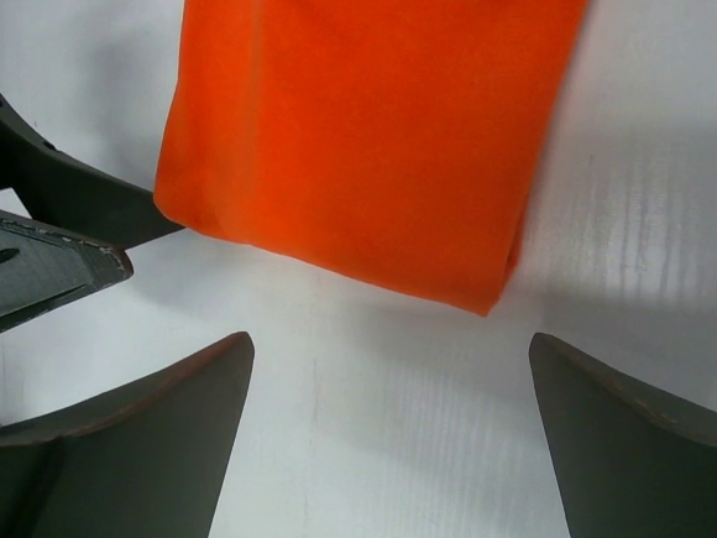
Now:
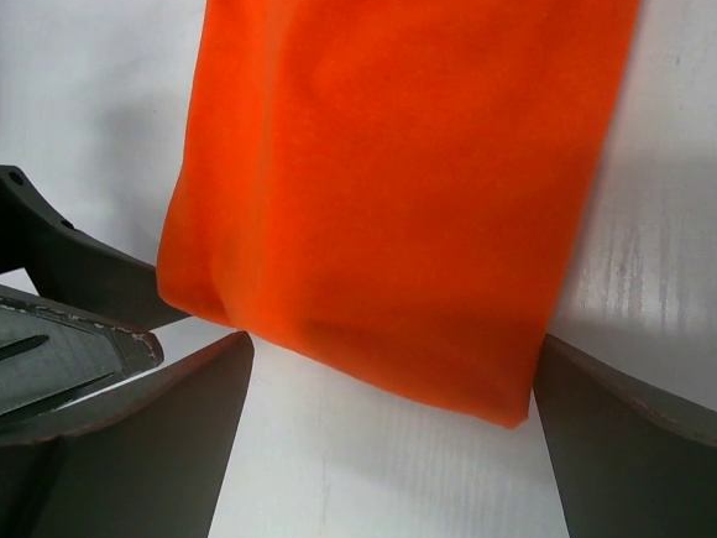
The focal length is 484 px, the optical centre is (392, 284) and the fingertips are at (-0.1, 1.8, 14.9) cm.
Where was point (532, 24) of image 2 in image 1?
out of view
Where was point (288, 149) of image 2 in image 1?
[279, 53]
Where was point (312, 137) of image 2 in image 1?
[301, 41]
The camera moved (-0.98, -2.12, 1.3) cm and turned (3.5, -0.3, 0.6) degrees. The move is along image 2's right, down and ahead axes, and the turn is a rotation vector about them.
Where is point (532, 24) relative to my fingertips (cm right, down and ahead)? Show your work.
In image 1: out of view, so can't triangulate
Depth by eye ≈ 13.8 cm
Right of the camera = (x − centre x) × depth ÷ focal length = (532 − 392) × 13.8 ÷ 484 = 4.0 cm
Down from the camera = (y − centre y) × depth ÷ focal length = (24 − 284) × 13.8 ÷ 484 = -7.4 cm
Offset = (right, down, depth) − fingertips = (4.0, -7.4, 13.8) − (-0.1, 1.8, 14.9) = (4.1, -9.2, -1.1) cm
Is that point where the fingertips would close? no
